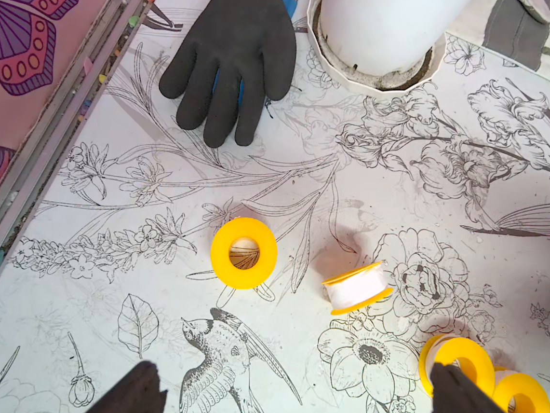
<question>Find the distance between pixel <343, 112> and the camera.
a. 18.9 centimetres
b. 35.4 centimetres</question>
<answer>b</answer>
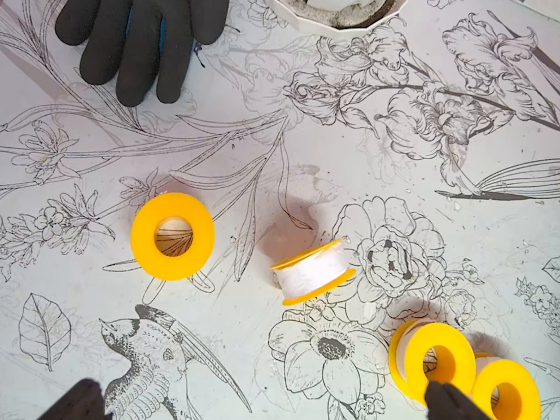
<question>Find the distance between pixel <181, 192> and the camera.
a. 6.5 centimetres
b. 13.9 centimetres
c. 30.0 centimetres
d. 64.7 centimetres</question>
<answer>c</answer>
